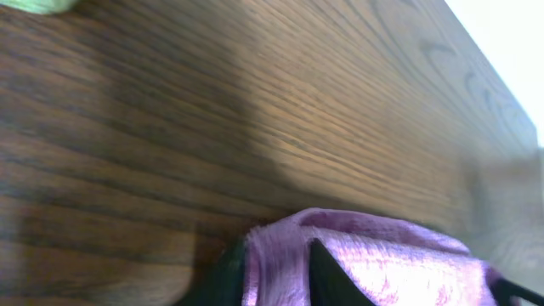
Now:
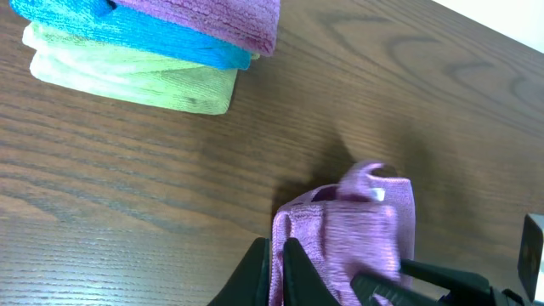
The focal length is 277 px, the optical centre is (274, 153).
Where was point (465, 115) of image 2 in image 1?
[436, 106]
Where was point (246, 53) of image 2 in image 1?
out of view
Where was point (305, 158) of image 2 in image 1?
[255, 145]
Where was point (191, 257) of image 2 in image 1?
out of view
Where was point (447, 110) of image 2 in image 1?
[422, 97]
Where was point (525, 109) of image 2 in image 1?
[474, 108]
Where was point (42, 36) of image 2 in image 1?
out of view
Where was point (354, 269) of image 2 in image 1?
out of view
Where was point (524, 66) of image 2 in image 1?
[473, 63]
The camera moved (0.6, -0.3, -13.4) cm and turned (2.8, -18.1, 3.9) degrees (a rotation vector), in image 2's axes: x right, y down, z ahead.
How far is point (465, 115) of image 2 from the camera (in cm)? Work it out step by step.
Same point in image 1: (436, 106)
Lens distortion: small
With the camera's turn undone = (436, 106) rotated by (-2.8, 18.1, -3.9) degrees = (579, 91)
Disparity in x = 579 - 465 = 114 px
Pixels from centre = 579 - 274 = 305 px
Depth = (focal length × move right - pixels from centre × move ahead) / disparity = (277 × 0.6 - 305 × (-13.4)) / 114 = (166.2 - (-4087)) / 114 = 4253.2 / 114 = 37.3 cm
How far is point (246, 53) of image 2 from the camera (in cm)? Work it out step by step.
Same point in image 1: out of view, so can't triangulate
Estimated depth ≈ 20.8 cm
